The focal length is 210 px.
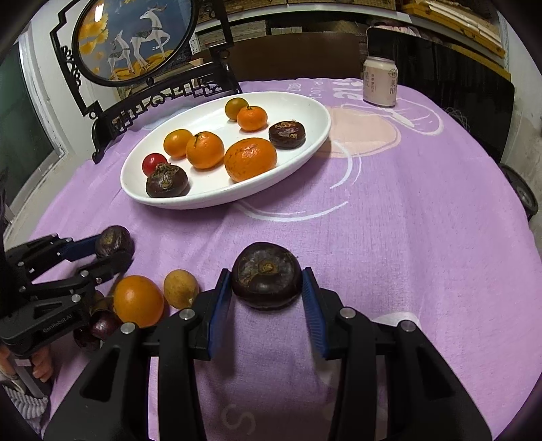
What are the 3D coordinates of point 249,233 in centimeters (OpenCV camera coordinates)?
(-1.5, 0.9, 15.7)

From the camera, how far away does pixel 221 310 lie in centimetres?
8.9

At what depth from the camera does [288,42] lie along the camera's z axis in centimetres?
73.3

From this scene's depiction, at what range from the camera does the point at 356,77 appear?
0.771 m

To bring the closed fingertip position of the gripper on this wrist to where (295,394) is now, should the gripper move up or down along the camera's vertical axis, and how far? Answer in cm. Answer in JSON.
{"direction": "down", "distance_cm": 5.5}

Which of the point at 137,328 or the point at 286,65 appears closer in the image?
the point at 137,328

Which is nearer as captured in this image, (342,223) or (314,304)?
(314,304)

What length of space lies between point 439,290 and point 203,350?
0.456ft

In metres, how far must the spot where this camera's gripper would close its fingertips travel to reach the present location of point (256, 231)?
0.042

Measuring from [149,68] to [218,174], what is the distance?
1.226 feet

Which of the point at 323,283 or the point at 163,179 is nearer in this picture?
the point at 323,283

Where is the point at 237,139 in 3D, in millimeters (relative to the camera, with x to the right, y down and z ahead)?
(-38, -103, 247)

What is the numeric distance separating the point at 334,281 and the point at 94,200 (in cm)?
33.8

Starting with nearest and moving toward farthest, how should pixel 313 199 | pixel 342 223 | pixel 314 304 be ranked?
1. pixel 314 304
2. pixel 342 223
3. pixel 313 199

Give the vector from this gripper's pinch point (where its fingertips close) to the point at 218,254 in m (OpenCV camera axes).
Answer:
(-0.037, -0.012, 0.018)

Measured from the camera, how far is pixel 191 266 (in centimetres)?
14.4

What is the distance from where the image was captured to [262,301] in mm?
107

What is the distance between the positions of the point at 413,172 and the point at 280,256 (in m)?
0.163

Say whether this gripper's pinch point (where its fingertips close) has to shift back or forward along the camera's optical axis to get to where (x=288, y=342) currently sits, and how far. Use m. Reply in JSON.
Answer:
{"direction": "back", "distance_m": 0.027}

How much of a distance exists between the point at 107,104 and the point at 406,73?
309.7cm

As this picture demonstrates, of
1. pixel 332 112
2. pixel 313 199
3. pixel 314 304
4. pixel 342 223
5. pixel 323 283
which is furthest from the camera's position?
pixel 332 112

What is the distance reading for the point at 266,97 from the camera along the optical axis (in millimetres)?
284

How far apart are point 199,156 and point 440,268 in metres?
0.226

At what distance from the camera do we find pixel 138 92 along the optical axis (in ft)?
1.128

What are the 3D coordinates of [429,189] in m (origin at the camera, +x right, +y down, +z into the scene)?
(0.150, -0.030, 0.150)

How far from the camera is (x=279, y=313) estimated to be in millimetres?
114

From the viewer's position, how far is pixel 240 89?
374 millimetres
